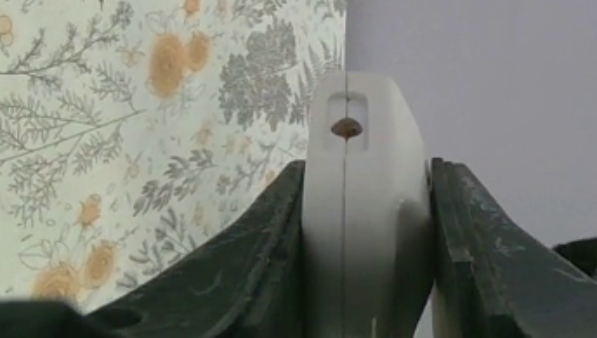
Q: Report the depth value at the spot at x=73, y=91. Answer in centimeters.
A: Around 45.4 centimetres.
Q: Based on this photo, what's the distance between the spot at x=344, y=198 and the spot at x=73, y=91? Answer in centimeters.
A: Around 37.1 centimetres.
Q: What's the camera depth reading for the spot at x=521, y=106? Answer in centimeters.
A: Around 83.2 centimetres.
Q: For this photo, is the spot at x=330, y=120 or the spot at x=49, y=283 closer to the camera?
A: The spot at x=330, y=120.
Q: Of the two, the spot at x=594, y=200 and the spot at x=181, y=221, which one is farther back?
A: The spot at x=594, y=200.
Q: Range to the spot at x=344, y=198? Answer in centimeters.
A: Around 11.3 centimetres.
